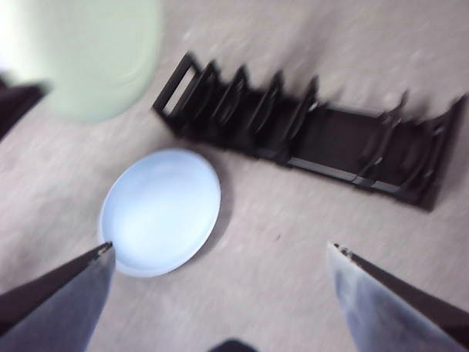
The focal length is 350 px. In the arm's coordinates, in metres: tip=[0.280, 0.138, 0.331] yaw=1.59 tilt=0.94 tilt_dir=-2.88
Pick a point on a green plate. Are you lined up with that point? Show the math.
Green plate: pixel (87, 54)
Spot straight below the gripper: (311, 342)
Offset right in the picture: about -0.153 m
Offset up in the picture: about 0.222 m
Picture right, in the arm's axes = (cos(yaw), sin(yaw)) = (cos(1.59), sin(1.59)) = (-0.019, 1.000)
Picture up, in the arm's axes = (-sin(yaw), cos(yaw)) = (-1.000, -0.019)
Move = offset right * picture right + offset up * picture up = -0.153 * (-0.019, 1.000) + 0.222 * (-1.000, -0.019) = (-0.219, -0.157) m
New position = tip + move = (0.280, 0.138) + (-0.219, -0.157) = (0.061, -0.019) m
Length of the move = sqrt((-0.219)^2 + (-0.157)^2) = 0.269 m
Lined up (within 0.02 m)? 0.269 >= 0.02, so no
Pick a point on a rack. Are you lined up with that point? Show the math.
Rack: pixel (306, 127)
Spot straight below the gripper: (311, 342)
Offset right in the picture: about 0.027 m
Offset up in the picture: about 0.283 m
Picture right, in the arm's axes = (cos(yaw), sin(yaw)) = (cos(1.59), sin(1.59)) = (-0.019, 1.000)
Picture up, in the arm's axes = (-sin(yaw), cos(yaw)) = (-1.000, -0.019)
Move = offset right * picture right + offset up * picture up = 0.027 * (-0.019, 1.000) + 0.283 * (-1.000, -0.019) = (-0.284, 0.022) m
New position = tip + move = (0.280, 0.138) + (-0.284, 0.022) = (-0.004, 0.160) m
Length of the move = sqrt((-0.284)^2 + 0.022^2) = 0.285 m
Lined up (within 0.02 m)? 0.285 >= 0.02, so no
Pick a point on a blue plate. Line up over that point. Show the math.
Blue plate: pixel (160, 212)
Spot straight below the gripper: (311, 342)
Offset right in the picture: about -0.206 m
Offset up in the picture: about 0.187 m
Picture right, in the arm's axes = (cos(yaw), sin(yaw)) = (cos(1.59), sin(1.59)) = (-0.019, 1.000)
Picture up, in the arm's axes = (-sin(yaw), cos(yaw)) = (-1.000, -0.019)
Move = offset right * picture right + offset up * picture up = -0.206 * (-0.019, 1.000) + 0.187 * (-1.000, -0.019) = (-0.183, -0.210) m
New position = tip + move = (0.280, 0.138) + (-0.183, -0.210) = (0.097, -0.072) m
Length of the move = sqrt((-0.183)^2 + (-0.210)^2) = 0.279 m
Lined up already (within 0.02 m)? 0.279 >= 0.02, so no
